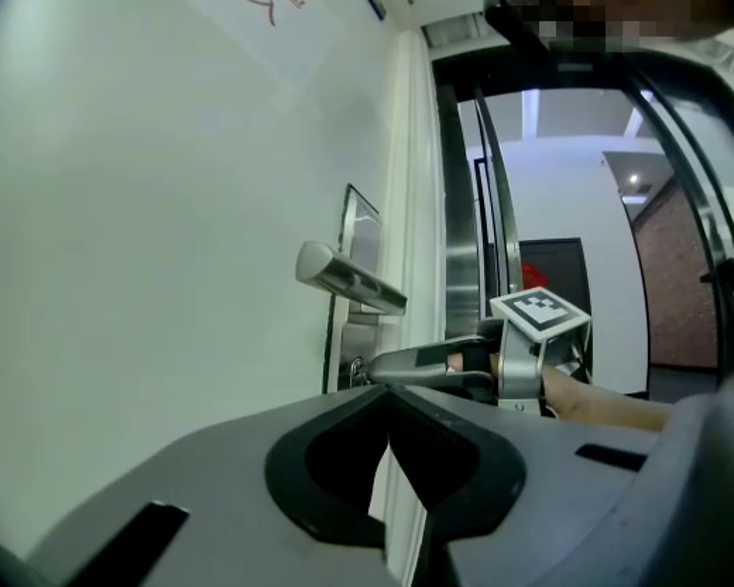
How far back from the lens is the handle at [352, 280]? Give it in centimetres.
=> About 11.4 centimetres
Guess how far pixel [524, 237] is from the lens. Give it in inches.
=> About 137.6 inches
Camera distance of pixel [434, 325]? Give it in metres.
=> About 0.315 metres
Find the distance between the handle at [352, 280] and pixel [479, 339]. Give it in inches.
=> About 4.6 inches
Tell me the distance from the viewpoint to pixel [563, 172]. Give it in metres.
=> About 2.961 metres
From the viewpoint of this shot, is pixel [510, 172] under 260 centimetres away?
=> No
